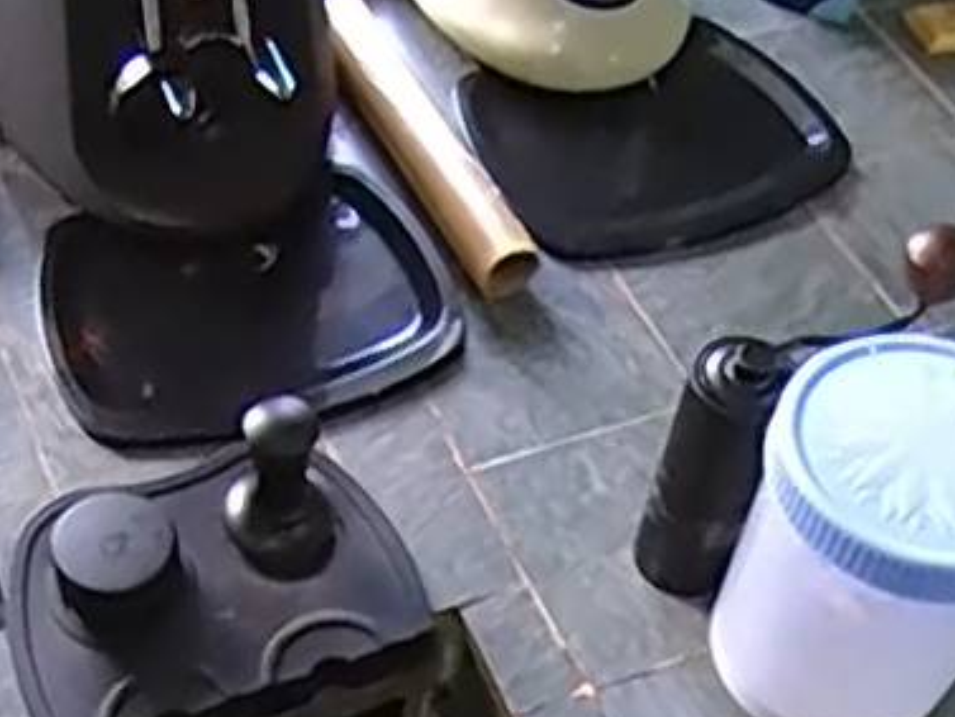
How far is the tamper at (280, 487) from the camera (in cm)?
75.5
